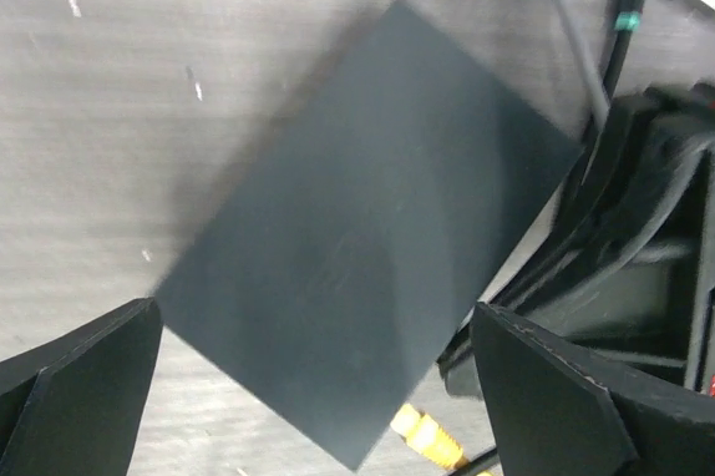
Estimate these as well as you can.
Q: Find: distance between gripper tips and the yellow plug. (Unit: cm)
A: 9.1 cm in a straight line.
